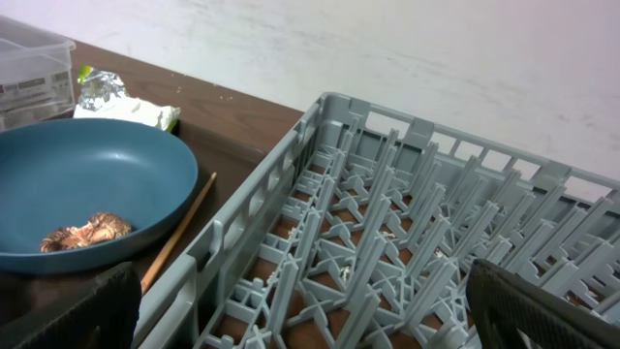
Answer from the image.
> How far is the scrap at (x=83, y=233) from where the picture was taken? (in mm) Number only.
266
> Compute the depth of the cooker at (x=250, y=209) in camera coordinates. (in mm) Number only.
No cooker in this image
> At which pixel can you see a plate, and how far away, in mm?
(x=87, y=174), 344mm
> Is the gap between the camera and the point at (x=42, y=174) smaller than 600mm? Write 1 for yes and 0 for no.
1
> The point at (x=598, y=136) vs the point at (x=36, y=160), which is nearer the lens?
point at (x=36, y=160)
